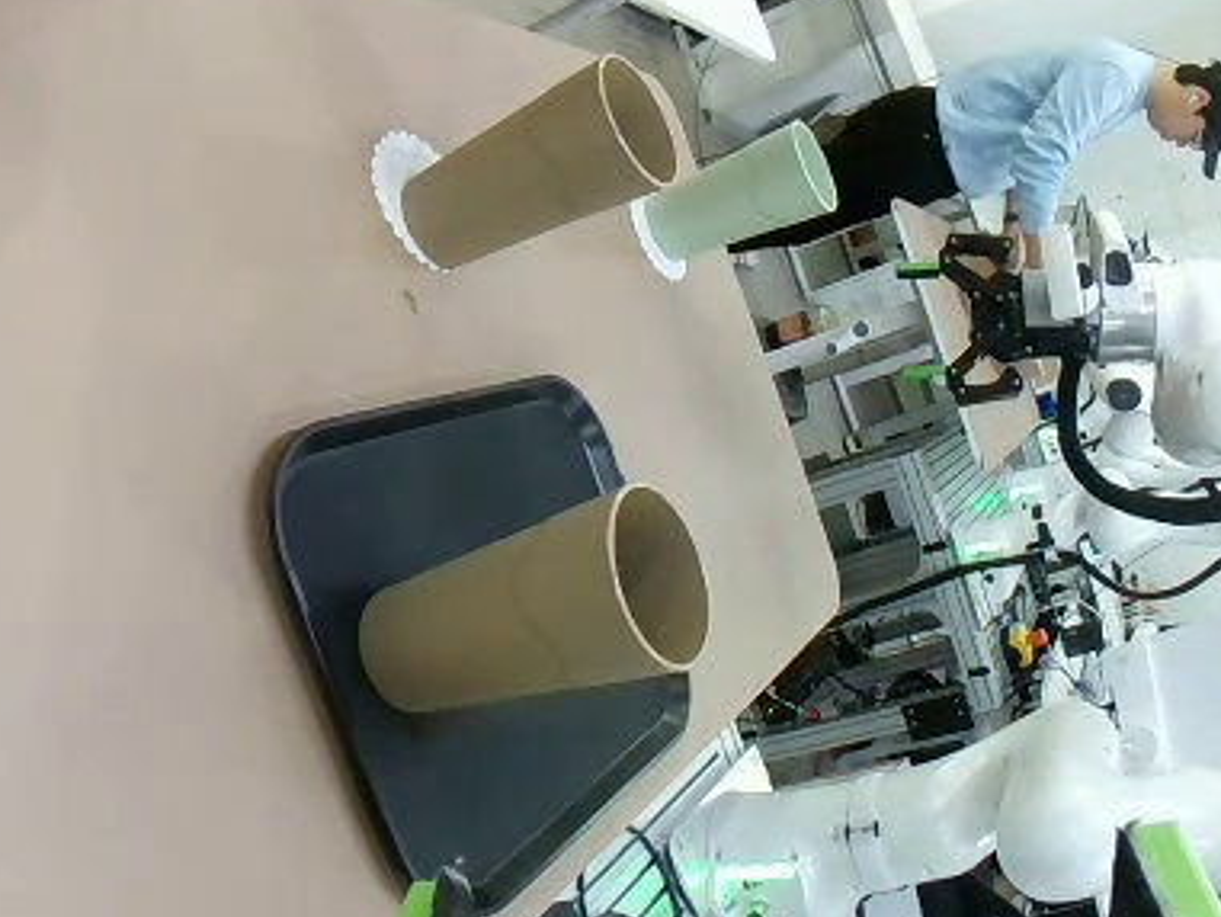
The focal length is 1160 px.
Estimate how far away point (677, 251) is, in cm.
103.1
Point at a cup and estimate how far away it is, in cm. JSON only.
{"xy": [578, 601], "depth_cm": 48.8}
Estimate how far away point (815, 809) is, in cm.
107.7
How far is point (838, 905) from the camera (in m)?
1.092
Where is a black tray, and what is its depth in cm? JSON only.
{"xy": [379, 495], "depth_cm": 60.0}
